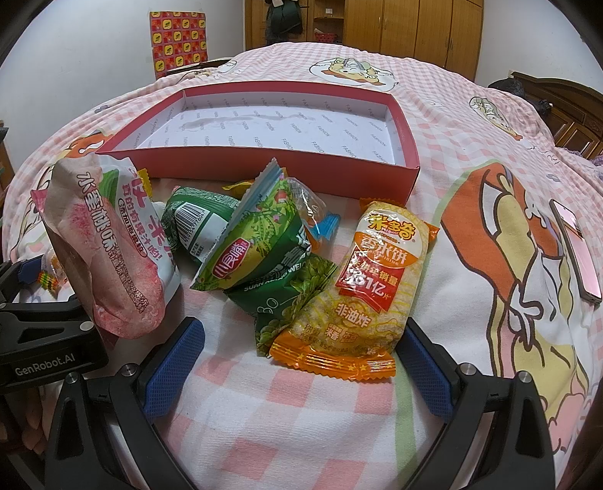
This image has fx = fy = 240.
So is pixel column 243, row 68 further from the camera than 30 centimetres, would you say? Yes.
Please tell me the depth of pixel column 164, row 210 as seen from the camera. 12.0 centimetres.
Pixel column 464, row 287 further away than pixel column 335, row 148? No.
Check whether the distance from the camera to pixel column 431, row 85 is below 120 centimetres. Yes.
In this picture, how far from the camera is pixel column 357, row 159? 12.7 centimetres.
